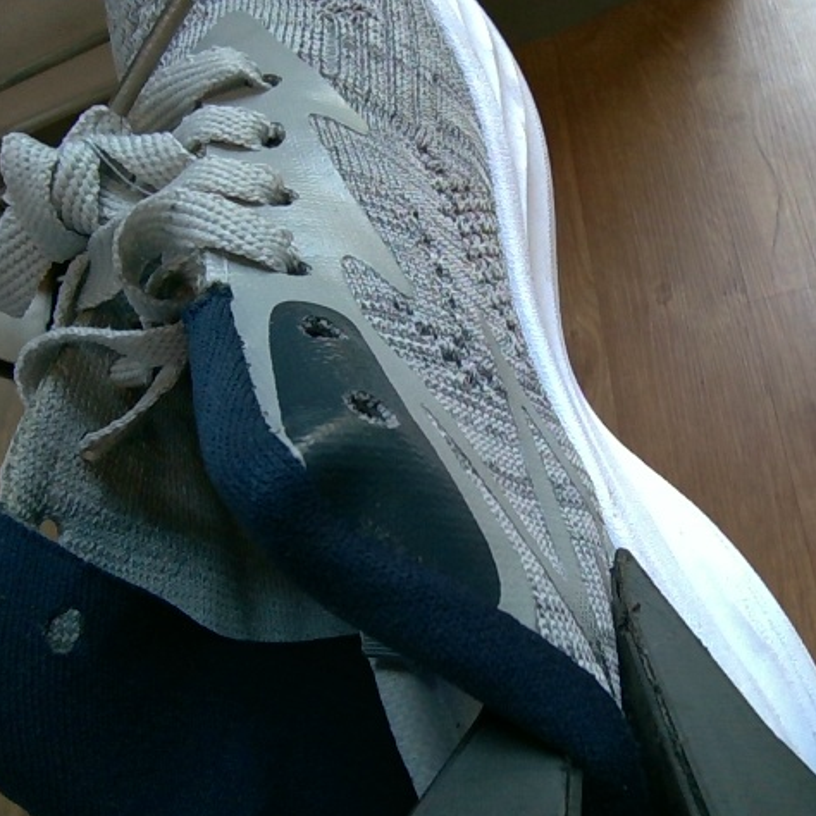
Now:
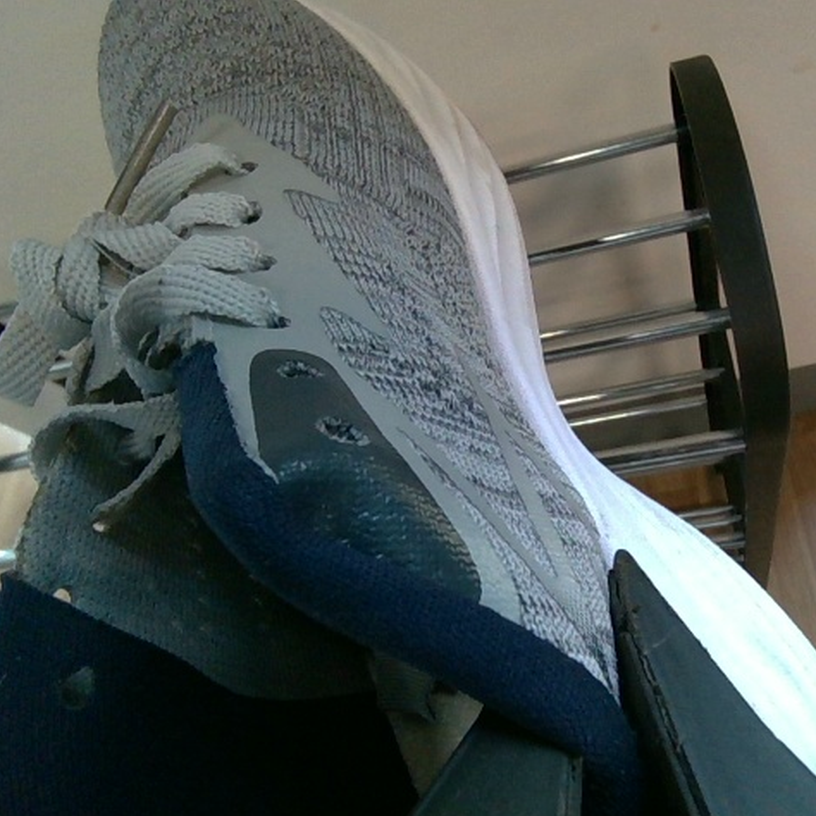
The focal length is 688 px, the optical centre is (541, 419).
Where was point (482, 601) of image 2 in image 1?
on the gripper
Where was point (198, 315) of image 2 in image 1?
moved
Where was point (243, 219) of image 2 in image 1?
moved
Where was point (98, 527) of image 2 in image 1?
moved
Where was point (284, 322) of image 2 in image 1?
moved
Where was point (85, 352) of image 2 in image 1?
moved
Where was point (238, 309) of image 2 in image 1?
moved
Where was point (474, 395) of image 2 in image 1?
moved
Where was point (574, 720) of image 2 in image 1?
on the gripper
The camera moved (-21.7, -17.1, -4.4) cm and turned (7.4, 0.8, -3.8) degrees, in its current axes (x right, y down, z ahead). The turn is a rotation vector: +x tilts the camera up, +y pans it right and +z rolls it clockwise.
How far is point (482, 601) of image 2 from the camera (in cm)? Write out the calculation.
In image 1: it moves with the camera, so can't triangulate
Estimated depth ~ 6.7 cm
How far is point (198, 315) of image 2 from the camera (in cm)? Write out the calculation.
In image 1: it moved, so can't triangulate
Estimated depth ~ 8.1 cm
